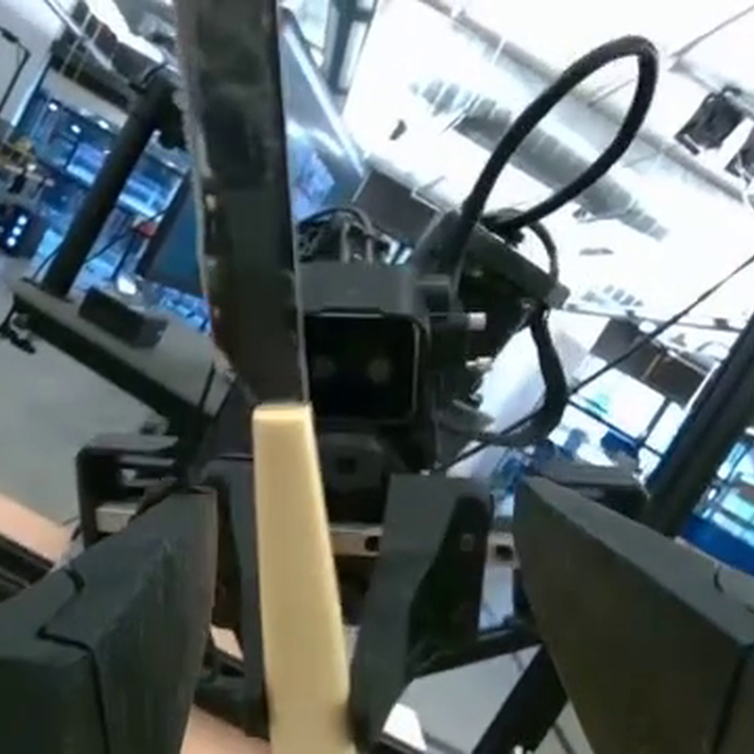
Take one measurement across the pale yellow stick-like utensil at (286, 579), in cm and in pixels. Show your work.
True span ≈ 1.3 cm
Edge pixels: (260, 582), (333, 576)
Span in the image = √((333 − 260)² + (582 − 576)²) = 73 px
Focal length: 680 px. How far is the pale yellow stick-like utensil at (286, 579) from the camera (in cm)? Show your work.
Distance = focal length × true span ÷ span in the image = 680 × 1.3 ÷ 73 = 12.1 cm
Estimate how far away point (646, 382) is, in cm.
438.1
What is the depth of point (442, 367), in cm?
22.9
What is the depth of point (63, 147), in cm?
506.2
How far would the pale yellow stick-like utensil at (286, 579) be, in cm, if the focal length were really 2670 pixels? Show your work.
Distance = focal length × true span ÷ span in the image = 2670 × 1.3 ÷ 73 = 47.5 cm
